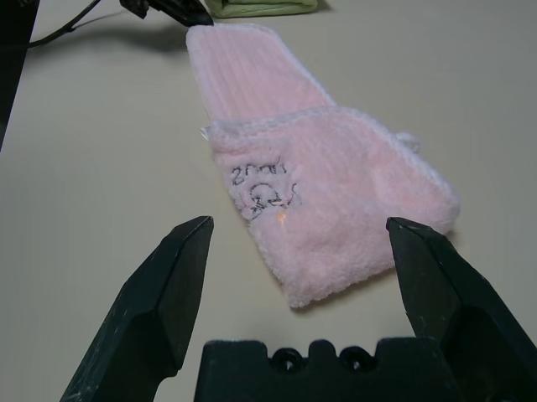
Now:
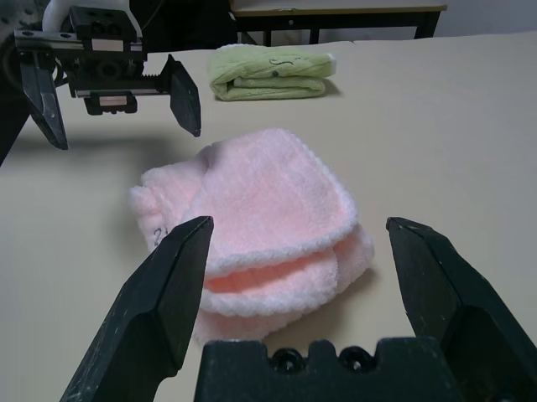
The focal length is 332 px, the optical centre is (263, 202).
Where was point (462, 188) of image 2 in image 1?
[438, 89]
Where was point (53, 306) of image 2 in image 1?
[98, 174]
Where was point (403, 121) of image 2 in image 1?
[390, 34]
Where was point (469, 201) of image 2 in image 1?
[443, 99]
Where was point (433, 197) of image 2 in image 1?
[411, 95]
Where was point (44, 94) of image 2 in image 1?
out of view
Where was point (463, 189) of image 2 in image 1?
[439, 90]
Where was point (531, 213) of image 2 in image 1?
[494, 108]
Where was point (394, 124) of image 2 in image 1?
[382, 37]
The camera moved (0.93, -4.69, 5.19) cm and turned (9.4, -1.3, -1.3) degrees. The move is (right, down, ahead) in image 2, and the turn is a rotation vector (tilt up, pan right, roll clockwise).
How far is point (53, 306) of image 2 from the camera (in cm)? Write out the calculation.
In image 1: (98, 174)
Lens distortion: small
Without the rotation = (98, 174) rotated by (-9.4, 1.3, 1.3) degrees = (108, 225)
Parallax in y = 225 − 306 = -81 px
Pixels from centre = 225 − 202 = 23 px
Depth = (focal length × move down − pixels from centre × move ahead) ÷ parallax = (332 × (-4.69) − 23 × 5.19) ÷ (-81) = (-1557.08 − 119.37) ÷ (-81) = -1676.45 ÷ (-81) = 20.7 cm
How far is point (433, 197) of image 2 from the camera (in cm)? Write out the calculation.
In image 1: (411, 95)
Lens distortion: small
Without the rotation = (411, 95) rotated by (-9.4, 1.3, 1.3) degrees = (416, 155)
Parallax in y = 155 − 197 = -42 px
Pixels from centre = 155 − 202 = -47 px
Depth = (focal length × move down − pixels from centre × move ahead) ÷ parallax = (332 × (-4.69) − (-47) × 5.19) ÷ (-42) = (-1557.08 − (-243.93)) ÷ (-42) = -1313.15 ÷ (-42) = 31.3 cm
